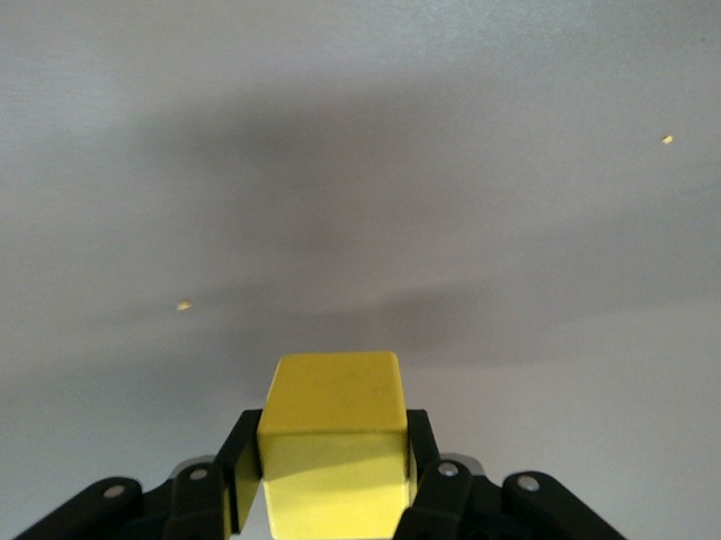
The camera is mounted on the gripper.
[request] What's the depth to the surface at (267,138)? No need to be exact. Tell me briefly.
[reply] Roughly 20 cm.
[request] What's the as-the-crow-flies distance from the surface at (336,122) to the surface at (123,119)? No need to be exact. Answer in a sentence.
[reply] The distance is about 10 cm.
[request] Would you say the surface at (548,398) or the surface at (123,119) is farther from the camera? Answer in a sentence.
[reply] It would be the surface at (548,398).
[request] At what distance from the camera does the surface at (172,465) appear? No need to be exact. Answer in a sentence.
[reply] I'd say 30 cm.
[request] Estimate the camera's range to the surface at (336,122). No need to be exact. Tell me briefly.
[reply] 19 cm from the camera.
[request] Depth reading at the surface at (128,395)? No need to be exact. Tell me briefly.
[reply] Around 27 cm.
